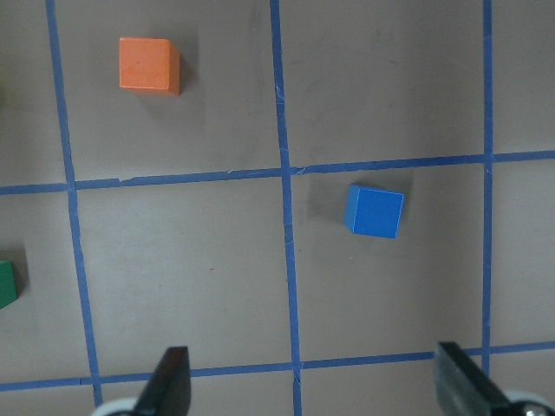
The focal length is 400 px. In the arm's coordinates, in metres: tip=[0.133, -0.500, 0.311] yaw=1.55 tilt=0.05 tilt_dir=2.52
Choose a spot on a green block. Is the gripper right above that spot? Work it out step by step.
Green block: at (9, 295)
Where the gripper would land: (282, 239)
Error right in the picture: about -0.312 m
Error up in the picture: about -0.054 m
Picture right, in the arm's axes = (cos(yaw), sin(yaw)) = (cos(1.55), sin(1.55)) = (0.021, 1.000)
Picture up, in the arm's axes = (-sin(yaw), cos(yaw)) = (-1.000, 0.021)
Move = error right * picture right + error up * picture up = -0.312 * (0.021, 1.000) + (-0.054) * (-1.000, 0.021) = (0.047, -0.313) m
New position = tip + move = (0.133, -0.500) + (0.047, -0.313) = (0.180, -0.813) m
Length of the move = sqrt(0.047^2 + (-0.313)^2) = 0.317 m
Lined up (within 0.02 m)? 0.317 >= 0.02, so no
